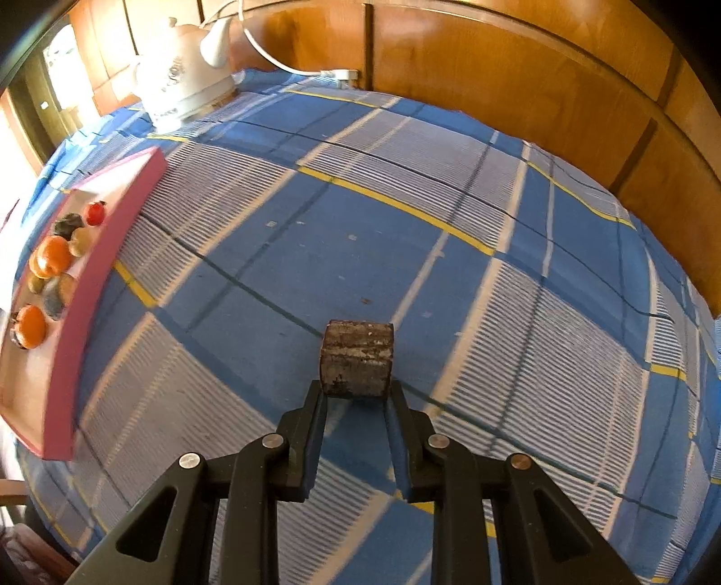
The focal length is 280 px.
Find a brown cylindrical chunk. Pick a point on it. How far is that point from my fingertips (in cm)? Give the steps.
Where the fingertips would meet: at (357, 390), depth ~ 12.9 cm
Brown cylindrical chunk: at (356, 358), depth ~ 10.2 cm
Forward = object depth - fingertip depth = 10.2 - 12.9 = -2.7 cm
Right of the fingertips ~ -0.1 cm
Down from the fingertips ~ -2.0 cm
Distance = sqrt(forward**2 + right**2 + down**2) = sqrt((-2.7)**2 + (-0.1)**2 + (-2.0)**2) = 3.4 cm
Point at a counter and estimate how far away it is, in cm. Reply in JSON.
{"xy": [451, 279], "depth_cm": 15.8}
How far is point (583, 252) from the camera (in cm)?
17.0
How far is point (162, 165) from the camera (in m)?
0.202
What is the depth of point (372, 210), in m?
0.181
